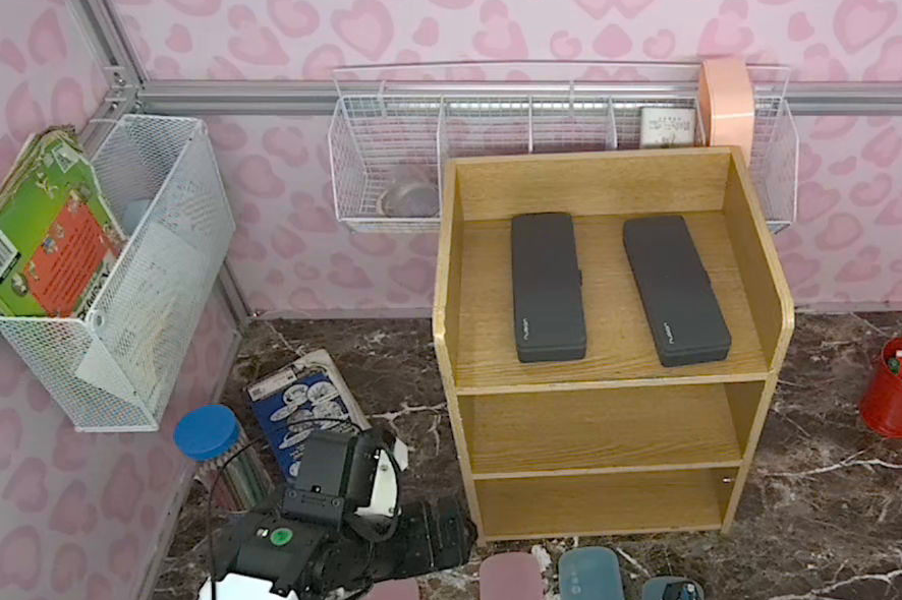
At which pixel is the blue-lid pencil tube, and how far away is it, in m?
(231, 475), 0.875 m
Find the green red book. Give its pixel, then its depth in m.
(45, 239), 0.733 m
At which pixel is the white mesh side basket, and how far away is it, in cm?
(114, 365), 73.6 cm
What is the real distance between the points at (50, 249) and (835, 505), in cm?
94.6
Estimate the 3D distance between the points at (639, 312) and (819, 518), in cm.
41.6
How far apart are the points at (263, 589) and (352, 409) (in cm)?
57.5
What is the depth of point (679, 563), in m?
0.957
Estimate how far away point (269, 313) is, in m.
1.274
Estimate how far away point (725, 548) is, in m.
0.970
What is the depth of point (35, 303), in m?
0.726
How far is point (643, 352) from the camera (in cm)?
75.2
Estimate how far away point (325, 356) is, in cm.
114.2
